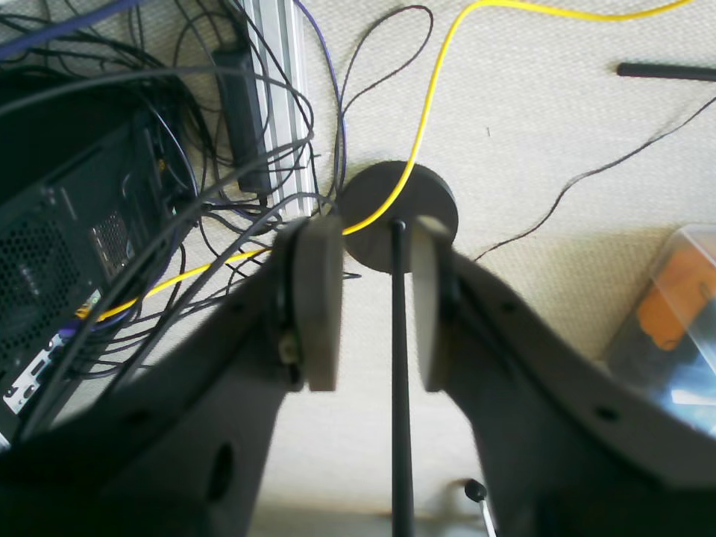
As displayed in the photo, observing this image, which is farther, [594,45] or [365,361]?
[365,361]

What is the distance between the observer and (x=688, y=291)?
2.147 feet

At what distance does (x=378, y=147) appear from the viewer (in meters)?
0.632

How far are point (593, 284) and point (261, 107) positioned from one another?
68.6cm

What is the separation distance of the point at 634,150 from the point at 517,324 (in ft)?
2.291

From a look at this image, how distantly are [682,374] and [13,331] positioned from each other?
0.915m

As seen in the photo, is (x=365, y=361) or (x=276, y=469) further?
(x=276, y=469)

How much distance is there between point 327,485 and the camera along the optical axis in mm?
1418

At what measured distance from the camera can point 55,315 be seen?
1.431 feet

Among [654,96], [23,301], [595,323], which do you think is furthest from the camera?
[595,323]

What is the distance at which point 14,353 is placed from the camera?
38.9 cm

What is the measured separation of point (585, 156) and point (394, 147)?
0.987ft

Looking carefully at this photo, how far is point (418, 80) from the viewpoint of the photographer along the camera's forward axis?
56.9cm

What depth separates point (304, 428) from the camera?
1.180m

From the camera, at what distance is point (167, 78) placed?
0.588m

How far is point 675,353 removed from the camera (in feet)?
2.226

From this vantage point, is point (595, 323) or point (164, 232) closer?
point (164, 232)

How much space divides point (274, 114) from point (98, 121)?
0.216 meters

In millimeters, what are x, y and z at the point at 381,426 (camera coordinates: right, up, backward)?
(68, -452, -1161)

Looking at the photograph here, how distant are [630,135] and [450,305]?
0.679 meters

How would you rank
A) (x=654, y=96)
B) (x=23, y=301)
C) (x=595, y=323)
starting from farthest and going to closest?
1. (x=595, y=323)
2. (x=654, y=96)
3. (x=23, y=301)

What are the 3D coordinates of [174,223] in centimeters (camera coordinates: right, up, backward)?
(-28.1, 6.9, -63.5)

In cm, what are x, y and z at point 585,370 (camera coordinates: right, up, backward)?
(3.7, -1.6, -6.4)
